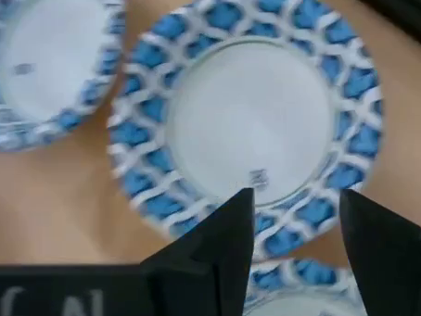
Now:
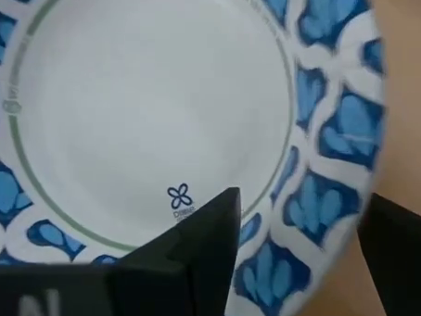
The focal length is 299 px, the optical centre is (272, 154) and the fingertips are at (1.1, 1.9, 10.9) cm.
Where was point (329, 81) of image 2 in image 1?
[355, 117]
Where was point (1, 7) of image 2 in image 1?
[176, 60]
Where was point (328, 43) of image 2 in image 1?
[355, 98]
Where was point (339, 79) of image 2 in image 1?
[360, 117]
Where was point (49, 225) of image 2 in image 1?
[185, 181]
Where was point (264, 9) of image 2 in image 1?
[322, 77]
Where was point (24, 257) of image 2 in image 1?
[173, 195]
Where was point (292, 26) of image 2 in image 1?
[336, 88]
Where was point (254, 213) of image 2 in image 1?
[303, 189]
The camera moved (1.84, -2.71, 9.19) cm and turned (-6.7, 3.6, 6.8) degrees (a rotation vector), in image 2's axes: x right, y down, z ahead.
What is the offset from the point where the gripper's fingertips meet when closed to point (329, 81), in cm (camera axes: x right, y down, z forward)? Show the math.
Match in image 1: (355, 117)
Lens distortion: small
Without the rotation = (355, 117) rotated by (6.7, -3.6, -6.8) degrees = (330, 73)
Disparity in y = 73 − 81 = -8 px, too small to triangulate
Depth by eye ≈ 9.3 cm
Right of the camera = (x − centre x) × depth ÷ focal length = (329 − 272) × 9.3 ÷ 299 = 1.8 cm
Down from the camera = (y − centre y) × depth ÷ focal length = (81 − 154) × 9.3 ÷ 299 = -2.3 cm
Offset = (right, down, depth) − fingertips = (1.8, -2.3, 9.3) − (1.1, 1.9, 10.9) = (0.7, -4.2, -1.6) cm
Would the fingertips close on that exact spot? no
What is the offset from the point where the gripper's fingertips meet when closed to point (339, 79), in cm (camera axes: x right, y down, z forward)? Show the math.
Match in image 1: (360, 117)
Lens distortion: small
Without the rotation = (360, 117) rotated by (6.7, -3.6, -6.8) degrees = (335, 73)
Disparity in y = 73 − 79 = -6 px, too small to triangulate
Depth by eye ≈ 9.0 cm
Right of the camera = (x − centre x) × depth ÷ focal length = (339 − 272) × 9.0 ÷ 299 = 2.0 cm
Down from the camera = (y − centre y) × depth ÷ focal length = (79 − 154) × 9.0 ÷ 299 = -2.3 cm
Offset = (right, down, depth) − fingertips = (2.0, -2.3, 9.0) − (1.1, 1.9, 10.9) = (0.9, -4.2, -1.9) cm
Would the fingertips close on that exact spot? no
